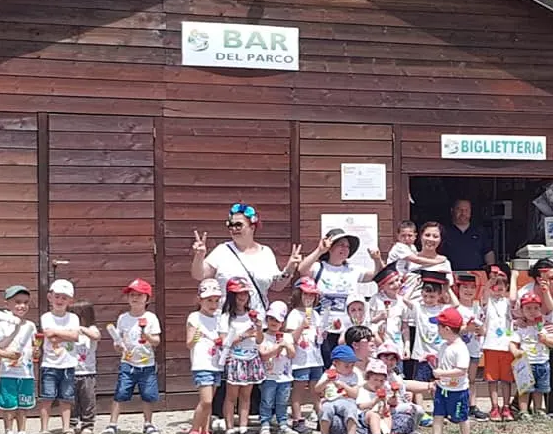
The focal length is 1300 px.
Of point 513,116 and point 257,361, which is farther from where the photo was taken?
point 513,116

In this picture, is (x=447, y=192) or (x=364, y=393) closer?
(x=364, y=393)

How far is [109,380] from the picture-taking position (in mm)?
11741

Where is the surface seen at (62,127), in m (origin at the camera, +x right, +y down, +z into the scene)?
(-1.89, -0.80, 11.60)

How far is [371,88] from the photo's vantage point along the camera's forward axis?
1262cm

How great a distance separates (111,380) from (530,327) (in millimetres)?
3766

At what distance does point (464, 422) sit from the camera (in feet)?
32.8

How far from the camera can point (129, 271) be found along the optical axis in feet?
38.6

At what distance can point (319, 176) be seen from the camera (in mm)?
12444

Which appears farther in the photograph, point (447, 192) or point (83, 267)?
point (447, 192)

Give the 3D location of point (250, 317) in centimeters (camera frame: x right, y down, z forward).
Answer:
(-21, 79, 1027)

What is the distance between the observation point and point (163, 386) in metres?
11.9

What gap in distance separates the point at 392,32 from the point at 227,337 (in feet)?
13.2

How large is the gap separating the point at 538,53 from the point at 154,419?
17.7 ft

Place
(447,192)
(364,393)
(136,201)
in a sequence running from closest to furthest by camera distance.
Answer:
(364,393) → (136,201) → (447,192)

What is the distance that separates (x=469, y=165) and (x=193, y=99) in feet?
9.42

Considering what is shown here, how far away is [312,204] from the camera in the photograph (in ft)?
40.7

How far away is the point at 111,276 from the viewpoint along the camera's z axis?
11.7 meters

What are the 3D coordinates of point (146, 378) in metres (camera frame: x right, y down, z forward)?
(-1.04, 1.29, 10.44)

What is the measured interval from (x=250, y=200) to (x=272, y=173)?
0.33 meters

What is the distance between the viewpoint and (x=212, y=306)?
10.3 meters

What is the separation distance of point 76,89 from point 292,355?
319 cm

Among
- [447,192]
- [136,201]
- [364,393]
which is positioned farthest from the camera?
[447,192]
